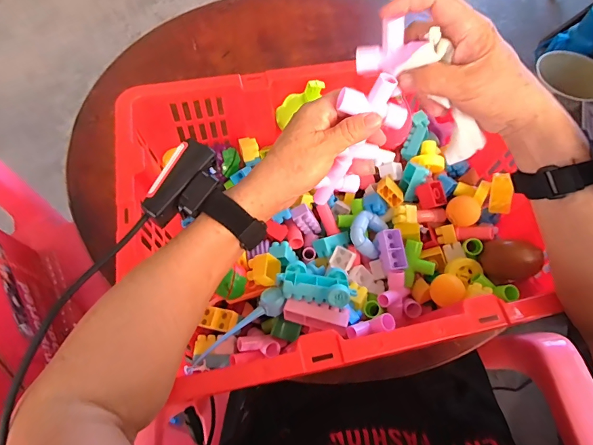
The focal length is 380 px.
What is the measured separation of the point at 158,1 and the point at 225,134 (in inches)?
56.22

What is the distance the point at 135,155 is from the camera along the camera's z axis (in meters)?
0.405

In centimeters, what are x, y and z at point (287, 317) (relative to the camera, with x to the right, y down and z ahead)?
(-1.1, 10.5, 42.0)

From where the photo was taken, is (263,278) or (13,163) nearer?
(263,278)

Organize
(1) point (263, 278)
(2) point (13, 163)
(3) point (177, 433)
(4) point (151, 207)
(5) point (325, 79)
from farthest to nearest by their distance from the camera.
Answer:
(2) point (13, 163) → (3) point (177, 433) → (5) point (325, 79) → (1) point (263, 278) → (4) point (151, 207)

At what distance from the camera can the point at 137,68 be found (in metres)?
0.692

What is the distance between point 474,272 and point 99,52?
1543 millimetres

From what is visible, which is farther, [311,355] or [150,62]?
[150,62]

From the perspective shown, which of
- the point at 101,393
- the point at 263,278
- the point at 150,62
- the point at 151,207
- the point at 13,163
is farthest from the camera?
the point at 13,163

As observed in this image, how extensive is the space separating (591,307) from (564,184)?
104 mm

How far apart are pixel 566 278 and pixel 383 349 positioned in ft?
0.541

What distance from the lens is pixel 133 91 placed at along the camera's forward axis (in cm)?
43.2

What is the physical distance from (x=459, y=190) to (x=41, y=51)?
1638 millimetres

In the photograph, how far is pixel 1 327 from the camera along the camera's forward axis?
1.439 ft

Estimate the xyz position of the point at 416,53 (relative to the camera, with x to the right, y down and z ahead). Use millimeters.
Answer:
(90, -127, 285)

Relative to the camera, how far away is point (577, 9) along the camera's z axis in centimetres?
162.1

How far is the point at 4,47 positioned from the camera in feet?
4.719

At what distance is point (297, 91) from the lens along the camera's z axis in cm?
48.0

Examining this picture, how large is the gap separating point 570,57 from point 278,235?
46.60 inches

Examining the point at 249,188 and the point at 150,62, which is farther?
the point at 150,62

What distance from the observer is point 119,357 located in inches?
9.70

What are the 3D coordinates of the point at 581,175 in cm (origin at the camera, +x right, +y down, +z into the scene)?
(21.3, -3.5, 28.3)

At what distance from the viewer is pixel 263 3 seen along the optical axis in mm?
796
